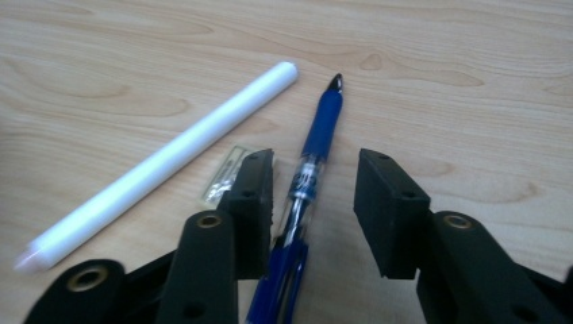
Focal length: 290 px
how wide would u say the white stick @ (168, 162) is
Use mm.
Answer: 13 mm.
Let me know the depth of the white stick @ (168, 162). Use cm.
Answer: 13 cm.
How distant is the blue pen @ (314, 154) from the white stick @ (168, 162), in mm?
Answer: 65 mm.
